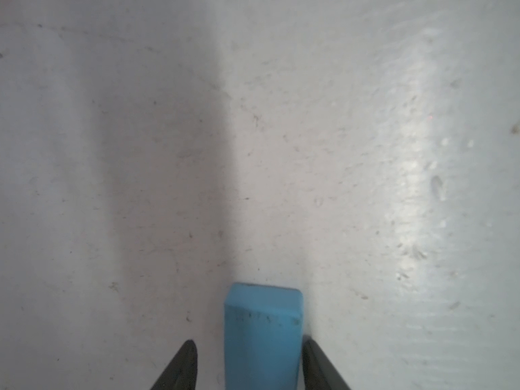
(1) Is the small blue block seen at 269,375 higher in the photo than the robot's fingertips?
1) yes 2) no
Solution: 2)
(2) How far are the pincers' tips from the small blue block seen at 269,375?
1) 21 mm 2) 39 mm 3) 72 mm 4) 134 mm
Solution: 1)
